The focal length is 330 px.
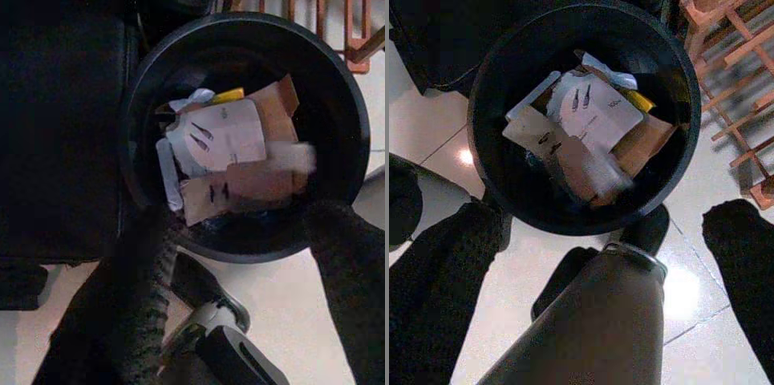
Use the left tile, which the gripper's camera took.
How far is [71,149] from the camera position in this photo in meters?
0.335

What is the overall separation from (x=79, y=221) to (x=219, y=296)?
1.000 feet

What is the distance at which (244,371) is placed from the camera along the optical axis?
248 mm

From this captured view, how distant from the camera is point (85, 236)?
0.331 m

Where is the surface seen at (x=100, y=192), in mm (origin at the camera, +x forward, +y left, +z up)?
(331, 90, 0)

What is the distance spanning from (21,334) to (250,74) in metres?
0.554

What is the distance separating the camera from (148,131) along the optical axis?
393 millimetres

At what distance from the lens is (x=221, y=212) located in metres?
0.418

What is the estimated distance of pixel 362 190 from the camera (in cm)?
36.6

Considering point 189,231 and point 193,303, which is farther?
point 193,303

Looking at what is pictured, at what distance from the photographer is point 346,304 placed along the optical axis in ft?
0.233

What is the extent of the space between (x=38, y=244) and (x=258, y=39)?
12.39 inches

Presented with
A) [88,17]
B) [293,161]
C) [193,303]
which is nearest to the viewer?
[88,17]

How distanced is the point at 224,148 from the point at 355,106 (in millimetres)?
156

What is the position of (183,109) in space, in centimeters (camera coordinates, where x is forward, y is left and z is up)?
(40.8, 1.0, 10.3)

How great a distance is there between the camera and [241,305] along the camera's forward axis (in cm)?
57.0

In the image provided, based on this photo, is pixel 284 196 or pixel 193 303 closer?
pixel 284 196

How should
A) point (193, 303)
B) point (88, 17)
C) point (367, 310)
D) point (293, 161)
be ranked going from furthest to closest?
point (193, 303) > point (293, 161) > point (88, 17) > point (367, 310)

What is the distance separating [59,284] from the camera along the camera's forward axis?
570 millimetres

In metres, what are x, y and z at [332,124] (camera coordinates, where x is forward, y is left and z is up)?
(0.374, -0.165, 0.080)

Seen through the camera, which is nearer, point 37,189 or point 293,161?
point 37,189

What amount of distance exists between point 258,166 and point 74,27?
0.253 m

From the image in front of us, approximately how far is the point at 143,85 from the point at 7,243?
206 millimetres
